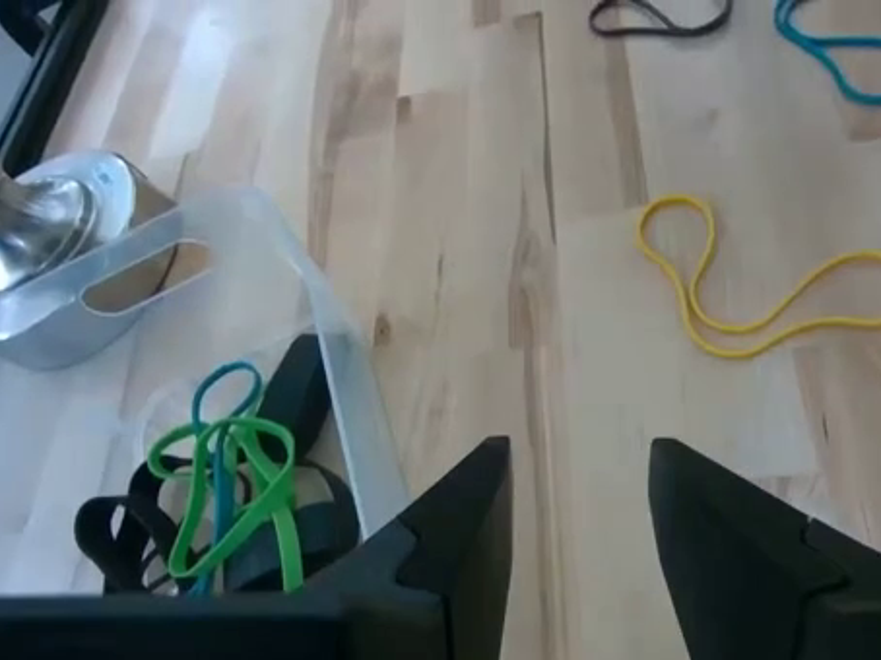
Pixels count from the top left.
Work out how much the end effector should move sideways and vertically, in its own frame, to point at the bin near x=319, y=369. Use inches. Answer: The sideways and vertical offset from the gripper's axis to the bin near x=319, y=369 is 3.9 in left and 1.7 in down.
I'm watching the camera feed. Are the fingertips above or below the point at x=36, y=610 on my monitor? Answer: The fingertips appear above the point at x=36, y=610 in the 2D image.
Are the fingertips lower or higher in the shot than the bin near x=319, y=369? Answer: In the shot, the fingertips appear lower than the bin near x=319, y=369.
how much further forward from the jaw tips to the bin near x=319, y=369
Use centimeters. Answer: Moving straight along its axis, the tool tip reaches the level of the bin near x=319, y=369 after 15.4 cm.
